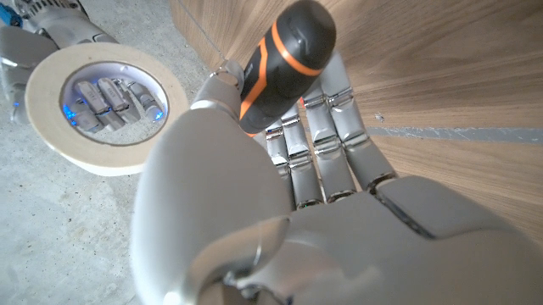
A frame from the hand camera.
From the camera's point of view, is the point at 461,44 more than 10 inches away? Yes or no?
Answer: no
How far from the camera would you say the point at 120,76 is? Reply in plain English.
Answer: It's 7.5 inches away.
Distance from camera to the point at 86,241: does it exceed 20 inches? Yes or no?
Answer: yes
